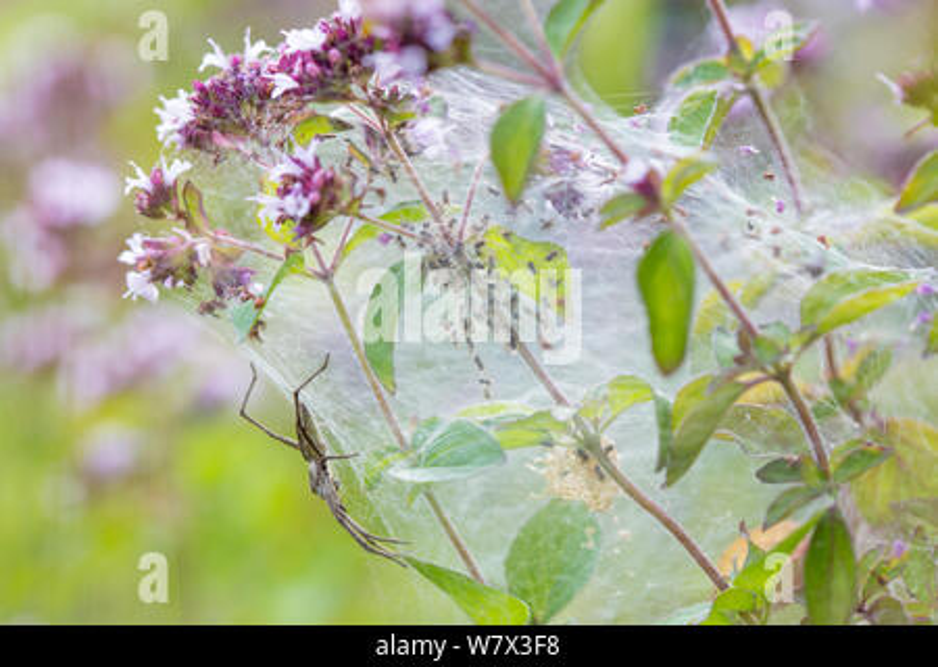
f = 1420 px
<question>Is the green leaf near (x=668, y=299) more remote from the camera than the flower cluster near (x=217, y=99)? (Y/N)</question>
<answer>N</answer>
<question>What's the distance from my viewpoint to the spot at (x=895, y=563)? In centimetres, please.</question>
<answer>25.6 centimetres</answer>
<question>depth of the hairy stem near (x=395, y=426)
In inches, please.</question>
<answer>10.5 inches</answer>
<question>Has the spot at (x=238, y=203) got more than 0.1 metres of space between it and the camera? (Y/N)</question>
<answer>Y</answer>
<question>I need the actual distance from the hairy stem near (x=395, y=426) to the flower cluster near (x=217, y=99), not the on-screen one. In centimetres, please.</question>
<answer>6.9 centimetres</answer>
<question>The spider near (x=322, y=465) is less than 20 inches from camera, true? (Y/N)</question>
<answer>Y</answer>
